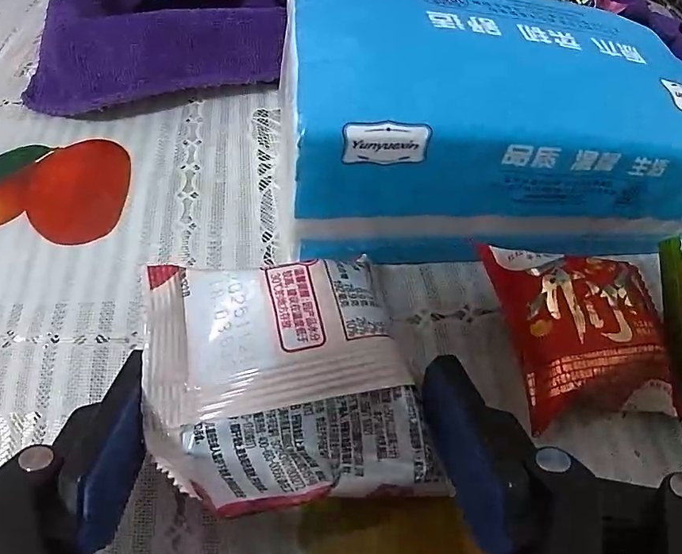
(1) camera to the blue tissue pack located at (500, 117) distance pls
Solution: 0.104 m or so.
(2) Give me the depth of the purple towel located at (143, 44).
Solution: The camera is 0.158 m from the purple towel located at (143, 44).
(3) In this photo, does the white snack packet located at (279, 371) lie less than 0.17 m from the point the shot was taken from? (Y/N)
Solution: Y
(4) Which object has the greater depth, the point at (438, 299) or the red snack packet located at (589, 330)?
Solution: The more distant is the point at (438, 299).
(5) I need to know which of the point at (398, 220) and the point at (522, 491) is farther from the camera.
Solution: That's the point at (398, 220).
